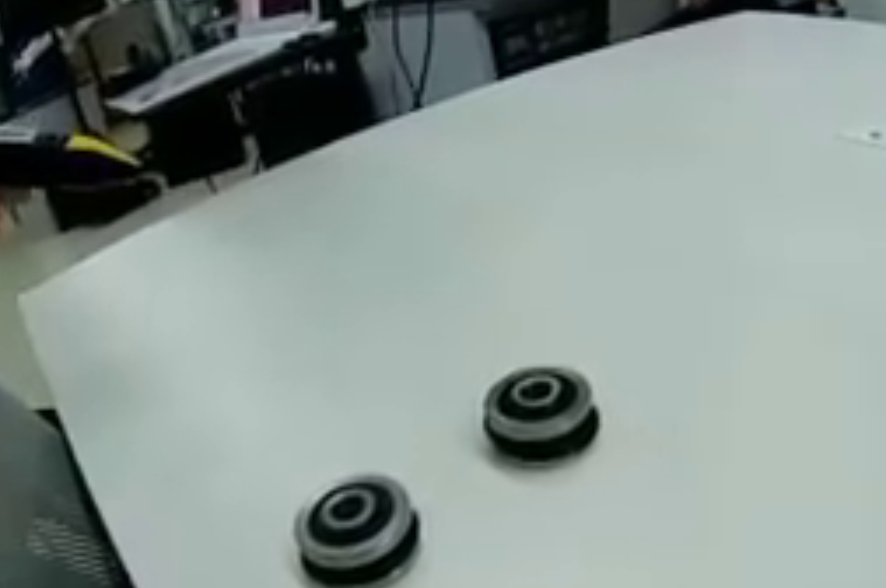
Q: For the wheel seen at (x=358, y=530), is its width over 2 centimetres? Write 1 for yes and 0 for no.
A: 1
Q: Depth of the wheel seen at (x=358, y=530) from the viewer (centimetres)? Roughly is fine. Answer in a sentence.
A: The wheel seen at (x=358, y=530) lies at roughly 24 centimetres from the camera.
